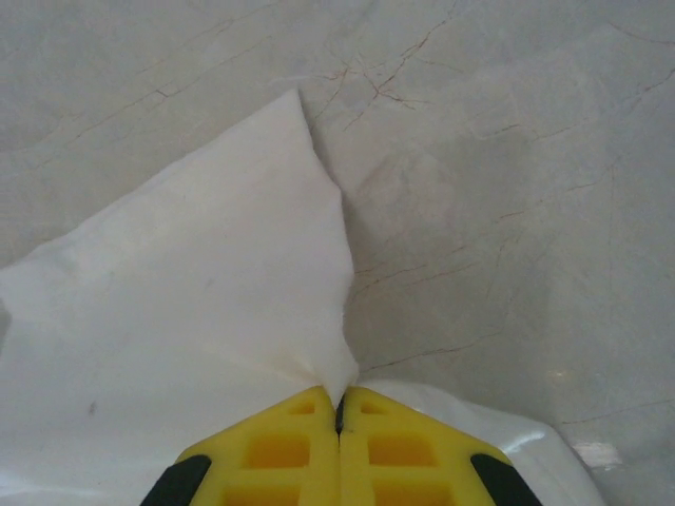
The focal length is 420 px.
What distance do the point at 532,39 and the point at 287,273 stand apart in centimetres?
11.1

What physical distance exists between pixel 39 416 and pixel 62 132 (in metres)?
0.137

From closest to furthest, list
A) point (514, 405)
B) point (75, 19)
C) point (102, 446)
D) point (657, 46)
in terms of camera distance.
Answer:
1. point (657, 46)
2. point (514, 405)
3. point (75, 19)
4. point (102, 446)

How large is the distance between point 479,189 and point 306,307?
0.076 metres

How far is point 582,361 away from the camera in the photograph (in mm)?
133

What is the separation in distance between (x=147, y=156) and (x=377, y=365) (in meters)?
0.126

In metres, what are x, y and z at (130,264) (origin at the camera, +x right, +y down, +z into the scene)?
(-0.089, 0.004, 0.181)

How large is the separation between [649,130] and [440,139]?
5.7cm

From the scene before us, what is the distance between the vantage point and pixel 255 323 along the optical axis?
0.168m

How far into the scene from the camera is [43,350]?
7.82 inches

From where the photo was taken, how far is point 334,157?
0.480 feet

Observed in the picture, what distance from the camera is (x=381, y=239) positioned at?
0.147 meters

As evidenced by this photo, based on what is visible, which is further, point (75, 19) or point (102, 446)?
point (102, 446)

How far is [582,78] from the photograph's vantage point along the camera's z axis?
0.118 meters

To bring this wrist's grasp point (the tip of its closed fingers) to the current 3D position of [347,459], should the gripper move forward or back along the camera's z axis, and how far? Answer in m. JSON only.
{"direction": "back", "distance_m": 0.030}

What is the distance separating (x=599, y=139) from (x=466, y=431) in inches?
4.13

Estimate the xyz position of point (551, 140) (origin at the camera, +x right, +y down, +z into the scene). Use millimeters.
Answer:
(66, -34, 124)

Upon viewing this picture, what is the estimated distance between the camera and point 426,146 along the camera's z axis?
0.136 m

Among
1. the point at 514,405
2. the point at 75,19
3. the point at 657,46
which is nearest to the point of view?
the point at 657,46

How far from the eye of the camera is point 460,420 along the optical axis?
14.8cm

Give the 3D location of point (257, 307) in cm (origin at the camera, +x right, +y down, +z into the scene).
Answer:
(-3.0, 2.1, 16.7)

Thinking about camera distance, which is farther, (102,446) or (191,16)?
(102,446)

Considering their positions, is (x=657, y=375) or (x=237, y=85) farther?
(x=237, y=85)

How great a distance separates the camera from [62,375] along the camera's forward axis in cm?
19.6

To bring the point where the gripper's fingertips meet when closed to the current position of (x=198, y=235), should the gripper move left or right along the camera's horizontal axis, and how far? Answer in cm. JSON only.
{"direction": "left", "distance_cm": 5.6}

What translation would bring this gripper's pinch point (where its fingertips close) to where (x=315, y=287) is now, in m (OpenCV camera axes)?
(-0.008, -0.023, 0.065)

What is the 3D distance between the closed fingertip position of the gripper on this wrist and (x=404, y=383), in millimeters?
68
